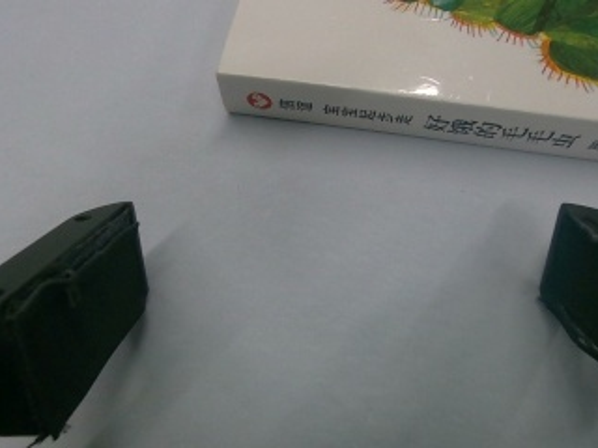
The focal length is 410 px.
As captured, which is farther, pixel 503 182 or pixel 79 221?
pixel 503 182

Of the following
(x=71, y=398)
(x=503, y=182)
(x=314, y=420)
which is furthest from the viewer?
(x=503, y=182)

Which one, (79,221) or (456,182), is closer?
(79,221)

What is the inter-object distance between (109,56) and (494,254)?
127 mm

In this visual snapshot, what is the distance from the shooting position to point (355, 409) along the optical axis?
0.088m

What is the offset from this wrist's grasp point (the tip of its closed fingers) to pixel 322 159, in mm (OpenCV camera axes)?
(-9, -20, 2)

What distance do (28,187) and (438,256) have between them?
109 millimetres

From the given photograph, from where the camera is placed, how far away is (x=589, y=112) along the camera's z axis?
99mm

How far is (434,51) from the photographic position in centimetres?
10.8

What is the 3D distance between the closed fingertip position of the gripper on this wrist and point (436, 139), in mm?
36

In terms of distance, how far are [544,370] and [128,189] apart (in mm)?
112

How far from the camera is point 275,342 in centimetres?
9.4

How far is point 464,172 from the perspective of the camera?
0.110 m

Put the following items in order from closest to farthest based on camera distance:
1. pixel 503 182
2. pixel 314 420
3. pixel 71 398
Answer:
pixel 71 398 → pixel 314 420 → pixel 503 182

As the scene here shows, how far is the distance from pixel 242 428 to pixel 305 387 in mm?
16

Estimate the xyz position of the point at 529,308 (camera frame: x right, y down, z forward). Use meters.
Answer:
(0.056, 0.021, 0.095)

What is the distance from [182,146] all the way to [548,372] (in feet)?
0.356

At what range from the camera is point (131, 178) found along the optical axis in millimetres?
111

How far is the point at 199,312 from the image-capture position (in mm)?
97

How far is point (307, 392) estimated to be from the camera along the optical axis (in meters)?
0.089

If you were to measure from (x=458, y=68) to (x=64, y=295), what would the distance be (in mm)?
103

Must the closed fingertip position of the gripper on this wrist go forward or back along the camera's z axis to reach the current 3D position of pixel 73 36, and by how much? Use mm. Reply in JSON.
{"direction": "forward", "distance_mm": 21}

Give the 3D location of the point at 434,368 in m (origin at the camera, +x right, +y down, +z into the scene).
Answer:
(0.031, 0.033, 0.090)

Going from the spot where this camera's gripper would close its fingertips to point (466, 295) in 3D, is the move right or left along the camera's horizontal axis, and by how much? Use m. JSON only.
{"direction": "right", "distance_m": 0.026}

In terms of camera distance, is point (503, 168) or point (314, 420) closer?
point (314, 420)

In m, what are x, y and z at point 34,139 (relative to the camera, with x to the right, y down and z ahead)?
(-0.074, -0.024, 0.117)

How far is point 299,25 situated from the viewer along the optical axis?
11.2 centimetres
